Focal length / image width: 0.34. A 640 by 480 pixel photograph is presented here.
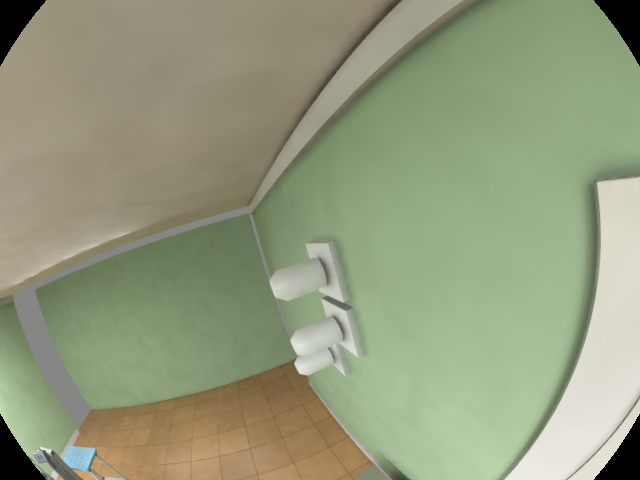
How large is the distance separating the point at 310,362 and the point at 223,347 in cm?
290.5

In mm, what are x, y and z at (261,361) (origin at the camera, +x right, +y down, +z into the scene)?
(-1079, 2241, 3523)

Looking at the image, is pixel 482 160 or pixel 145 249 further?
pixel 145 249

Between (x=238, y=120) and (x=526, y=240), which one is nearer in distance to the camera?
(x=526, y=240)

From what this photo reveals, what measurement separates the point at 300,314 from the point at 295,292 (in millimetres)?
1130

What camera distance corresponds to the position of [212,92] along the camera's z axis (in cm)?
45.2

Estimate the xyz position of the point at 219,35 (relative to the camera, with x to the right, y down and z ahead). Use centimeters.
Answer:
(-20.1, -40.8, 26.8)

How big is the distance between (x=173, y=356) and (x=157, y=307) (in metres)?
0.93

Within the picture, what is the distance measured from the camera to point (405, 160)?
452 millimetres

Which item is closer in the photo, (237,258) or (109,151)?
(109,151)

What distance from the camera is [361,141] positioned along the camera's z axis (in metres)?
0.56

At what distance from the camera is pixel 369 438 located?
127.7 centimetres

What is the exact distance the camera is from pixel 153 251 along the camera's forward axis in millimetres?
2857

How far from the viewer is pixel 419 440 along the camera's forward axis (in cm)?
64.2

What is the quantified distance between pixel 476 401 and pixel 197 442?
3.50m

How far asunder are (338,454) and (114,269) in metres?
4.21

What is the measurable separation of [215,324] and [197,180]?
2964mm

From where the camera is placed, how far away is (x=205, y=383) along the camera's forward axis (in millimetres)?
3061

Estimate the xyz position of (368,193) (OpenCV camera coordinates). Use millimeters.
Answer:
(139, -134, 611)

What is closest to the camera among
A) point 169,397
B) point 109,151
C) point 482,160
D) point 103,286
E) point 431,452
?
point 482,160

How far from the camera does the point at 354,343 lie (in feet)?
2.97

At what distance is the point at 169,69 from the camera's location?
0.971ft

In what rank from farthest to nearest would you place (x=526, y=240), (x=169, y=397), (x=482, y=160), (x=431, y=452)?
(x=169, y=397)
(x=431, y=452)
(x=482, y=160)
(x=526, y=240)
